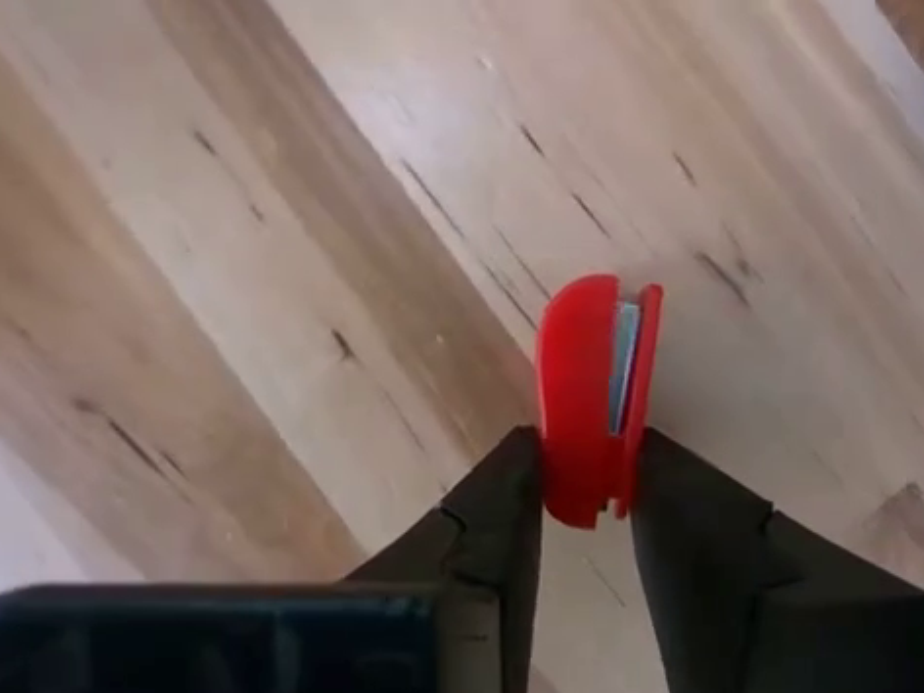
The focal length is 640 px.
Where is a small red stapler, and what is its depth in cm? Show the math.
Location: (594, 382)
Edge pixels: (569, 525), (606, 275)
Size in pixels = √((606 − 569)² + (525 − 275)²) = 253 px
True size ≈ 4.1 cm
Depth = focal length × true size ÷ size in pixels = 640 × 4.1 ÷ 253 = 10.4 cm
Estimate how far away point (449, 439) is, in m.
0.122
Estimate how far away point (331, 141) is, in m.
0.123
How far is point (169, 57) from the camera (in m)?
0.123
